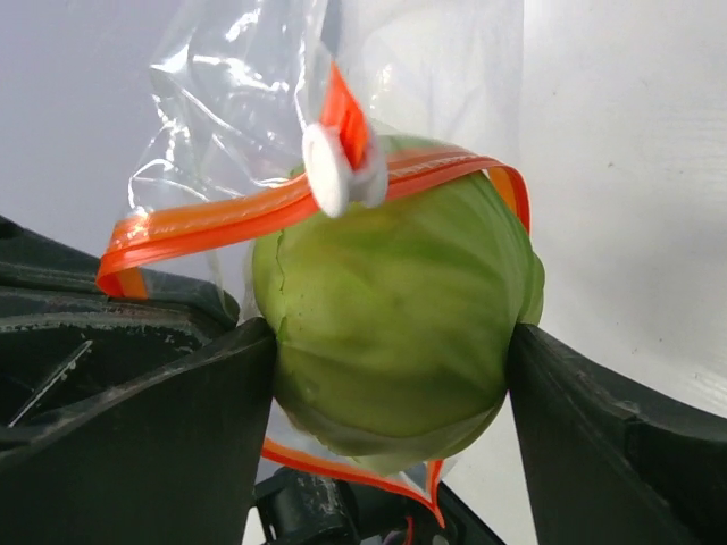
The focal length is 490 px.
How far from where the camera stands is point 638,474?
6.6 cm

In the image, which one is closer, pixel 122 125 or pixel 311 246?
pixel 311 246

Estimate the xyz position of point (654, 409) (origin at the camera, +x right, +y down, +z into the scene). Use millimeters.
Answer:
(48, 22, 76)

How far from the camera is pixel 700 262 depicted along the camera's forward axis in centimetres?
24.4

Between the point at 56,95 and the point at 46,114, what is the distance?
2.2cm

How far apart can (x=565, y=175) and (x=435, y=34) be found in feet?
0.639

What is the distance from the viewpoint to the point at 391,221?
113mm

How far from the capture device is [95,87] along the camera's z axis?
550 millimetres

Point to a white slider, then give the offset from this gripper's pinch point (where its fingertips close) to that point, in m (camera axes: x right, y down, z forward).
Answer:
[336,168], offset (-0.014, -0.037, -0.056)

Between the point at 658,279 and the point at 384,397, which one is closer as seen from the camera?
the point at 384,397

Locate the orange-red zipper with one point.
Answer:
(217,216)

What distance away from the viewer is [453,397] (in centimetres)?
11.5

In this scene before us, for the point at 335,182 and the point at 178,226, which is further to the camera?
the point at 178,226

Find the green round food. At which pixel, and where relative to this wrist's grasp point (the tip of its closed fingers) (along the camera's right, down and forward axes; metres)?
(399, 307), offset (0.000, -0.010, -0.038)

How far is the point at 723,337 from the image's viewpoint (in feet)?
0.772

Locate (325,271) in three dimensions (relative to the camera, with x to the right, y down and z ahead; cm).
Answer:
(-0.8, 0.0, 11.3)

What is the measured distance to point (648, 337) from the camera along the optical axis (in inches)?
10.68

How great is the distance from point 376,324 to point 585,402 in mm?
47

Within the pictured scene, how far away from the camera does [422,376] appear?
11.3 cm

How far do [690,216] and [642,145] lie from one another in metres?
0.050
